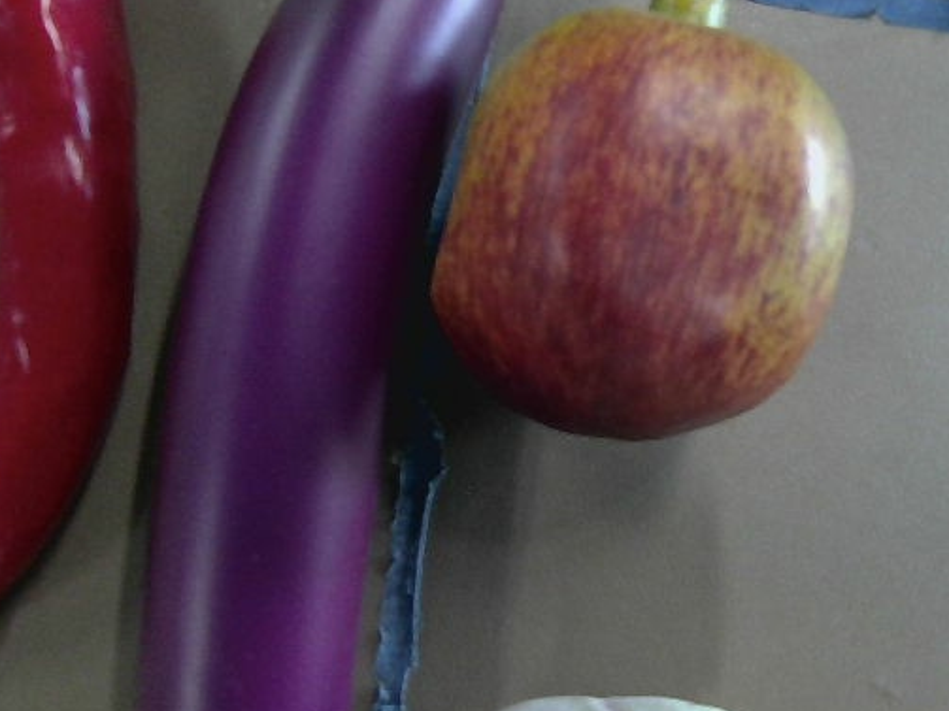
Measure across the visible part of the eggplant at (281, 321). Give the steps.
Physical size ~ 4.1 cm
Opposite edges: (177, 300), (393, 345)
Size in the image = sqrt((393 - 177)**2 + (345 - 300)**2) = 221 px
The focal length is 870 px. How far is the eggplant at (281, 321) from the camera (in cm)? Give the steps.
Distance = focal length * physical size / size in the image = 870 * 4.1 / 221 = 16.1 cm
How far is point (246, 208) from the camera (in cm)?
16.1
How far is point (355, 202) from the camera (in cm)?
16.2
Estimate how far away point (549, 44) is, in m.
0.142
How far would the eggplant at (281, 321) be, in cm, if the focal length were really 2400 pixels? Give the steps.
Distance = focal length * physical size / size in the image = 2400 * 4.1 / 221 = 44.5 cm
